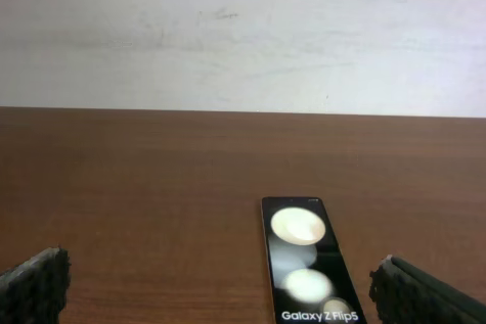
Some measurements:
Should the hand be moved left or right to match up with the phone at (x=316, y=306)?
Confirmed: right.

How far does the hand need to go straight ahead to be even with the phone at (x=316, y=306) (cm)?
About 11.4 cm, forward only.

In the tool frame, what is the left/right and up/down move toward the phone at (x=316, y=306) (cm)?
You'd move 7.2 cm right and 15.3 cm down.

